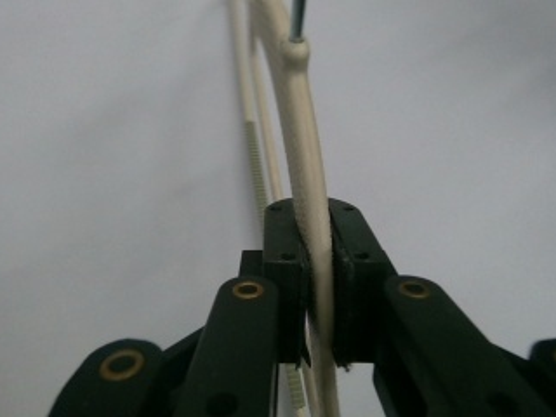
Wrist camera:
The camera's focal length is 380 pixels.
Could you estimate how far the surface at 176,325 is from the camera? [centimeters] 17.4 cm.
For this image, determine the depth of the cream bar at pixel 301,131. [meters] Looks like 0.085 m.
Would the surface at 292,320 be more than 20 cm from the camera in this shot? no
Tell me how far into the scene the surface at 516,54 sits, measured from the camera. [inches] It's about 12.2 in away.
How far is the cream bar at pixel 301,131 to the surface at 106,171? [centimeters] 15.2 cm or so.
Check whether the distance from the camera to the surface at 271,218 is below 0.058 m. no
